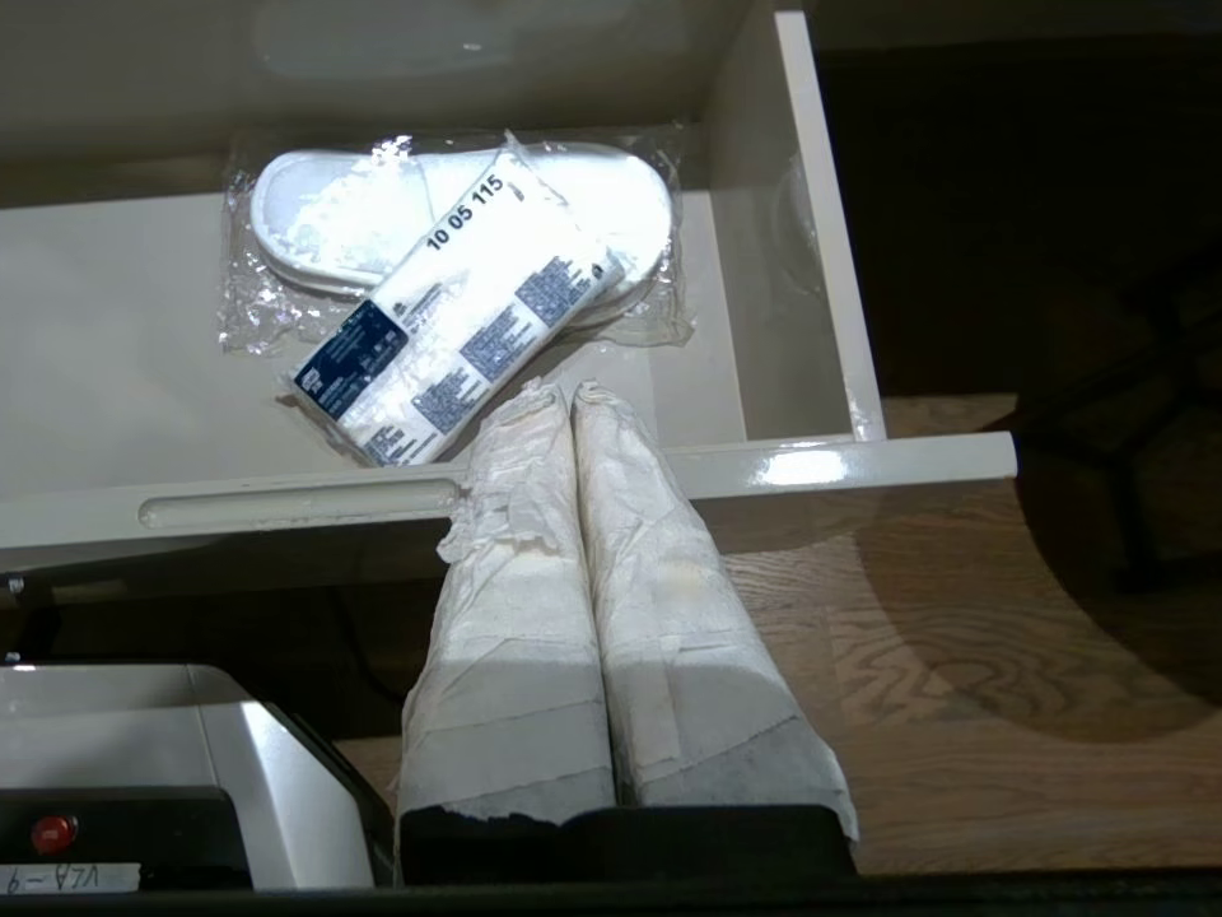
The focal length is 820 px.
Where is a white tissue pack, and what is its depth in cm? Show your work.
Position in the image: (508, 269)
Edge pixels: (341, 441), (566, 205)
Span in pixels = √((566 − 341)² + (441 − 205)²) = 326 px
True span ≈ 19.6 cm
Distance = focal length × true span ÷ span in pixels = 820 × 19.6 ÷ 326 = 49.3 cm
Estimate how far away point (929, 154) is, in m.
1.010
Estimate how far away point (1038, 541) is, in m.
0.918
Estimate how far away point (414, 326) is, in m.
0.492
